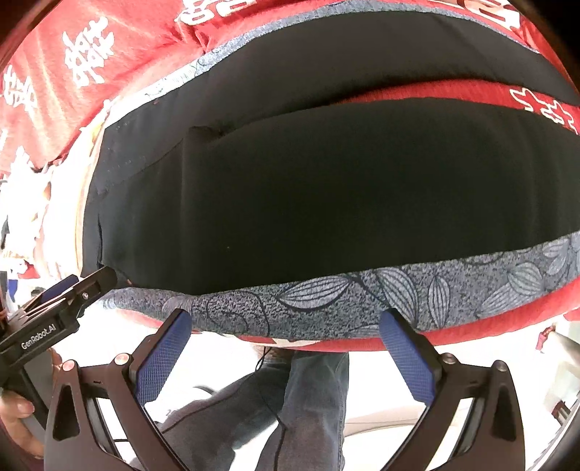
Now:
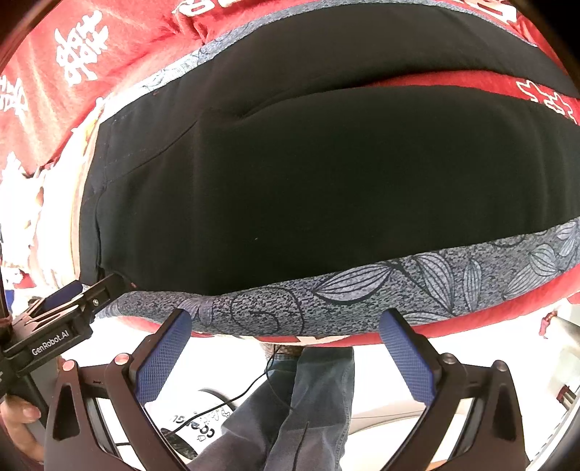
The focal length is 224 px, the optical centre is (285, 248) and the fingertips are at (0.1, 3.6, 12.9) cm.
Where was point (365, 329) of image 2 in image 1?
[326, 336]
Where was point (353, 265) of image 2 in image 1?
[316, 276]
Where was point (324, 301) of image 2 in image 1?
[286, 307]
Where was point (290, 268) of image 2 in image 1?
[263, 275]
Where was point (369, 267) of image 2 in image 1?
[329, 278]
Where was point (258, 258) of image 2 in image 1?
[232, 265]
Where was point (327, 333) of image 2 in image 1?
[292, 336]
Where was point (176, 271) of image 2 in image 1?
[167, 272]
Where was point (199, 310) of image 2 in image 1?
[181, 307]
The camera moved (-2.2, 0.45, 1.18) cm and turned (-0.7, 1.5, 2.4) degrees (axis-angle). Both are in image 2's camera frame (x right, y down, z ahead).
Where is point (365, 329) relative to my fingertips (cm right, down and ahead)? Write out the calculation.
Same point in image 1: (326, 336)
Lens distortion: too large to triangulate
Depth by eye ≈ 11.9 cm
Right of the camera ≈ 4.7 cm
Down from the camera ≈ 4.8 cm
From the fingertips = (right, down, depth) - fingertips = (4.7, 4.8, 11.9) - (0.1, 3.6, 12.9) = (4.6, 1.2, -1.0) cm
If I closed now, would that point be between the fingertips? maybe
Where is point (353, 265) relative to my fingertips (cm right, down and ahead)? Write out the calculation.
Same point in image 1: (316, 276)
Lens distortion: small
With the camera's turn undone = (316, 276) rotated by (0.7, -1.5, -2.4) degrees = (311, 272)
Shift in x = 311 - 353 = -42 px
Pixels from centre = 311 - 285 = 26 px
Depth = (focal length · move right - pixels from centre · move ahead) / shift = (224 · (-2.2) - 26 · 1.18) / (-42) = (-492.8 - 30.68) / (-42) = -523.48 / (-42) = 12.5 cm
Right of the camera ≈ 4.0 cm
Down from the camera ≈ 1.0 cm
From the fingertips = (right, down, depth) - fingertips = (4.0, 1.0, 12.5) - (0.1, 3.6, 12.9) = (3.9, -2.6, -0.4) cm
If I closed now, would that point be between the fingertips? no
